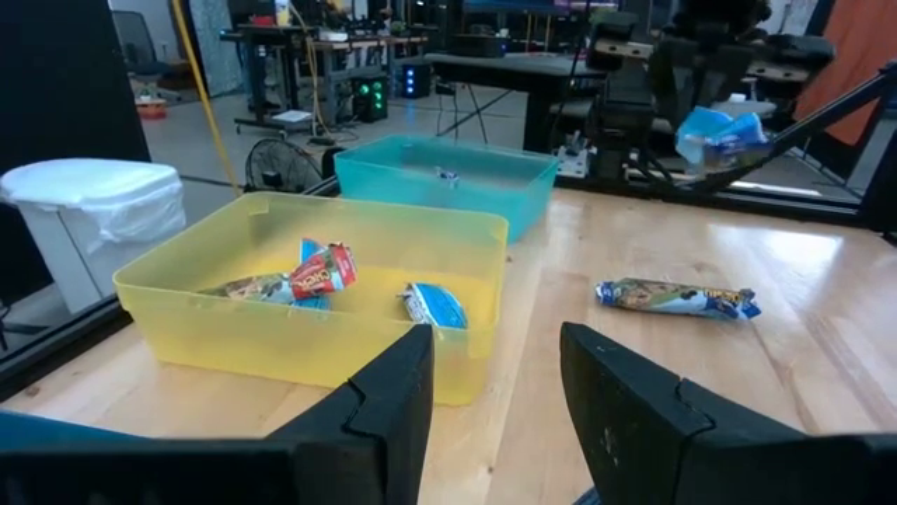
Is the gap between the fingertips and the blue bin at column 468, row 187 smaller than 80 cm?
Yes

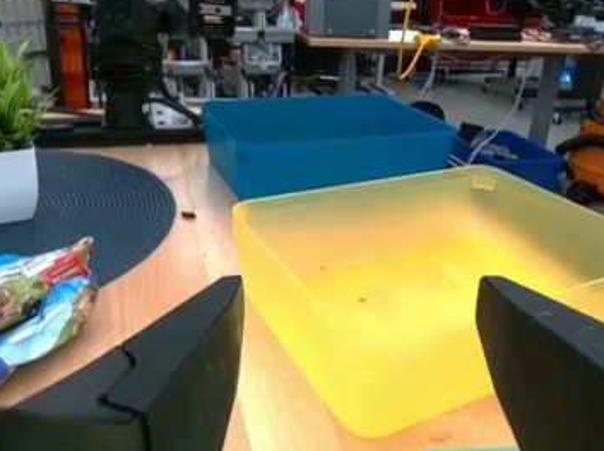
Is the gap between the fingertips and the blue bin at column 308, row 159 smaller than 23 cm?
No

